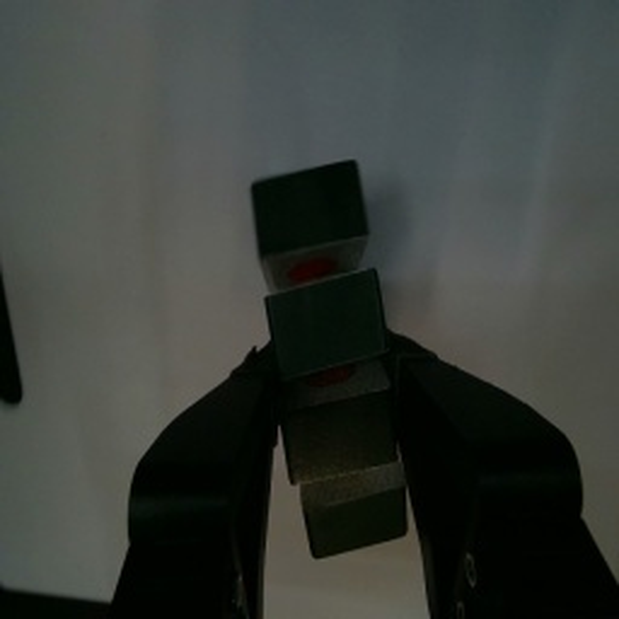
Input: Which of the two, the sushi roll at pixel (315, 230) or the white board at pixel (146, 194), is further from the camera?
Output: the white board
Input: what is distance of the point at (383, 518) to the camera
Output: 112 mm
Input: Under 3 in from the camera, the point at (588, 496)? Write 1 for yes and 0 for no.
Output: 0
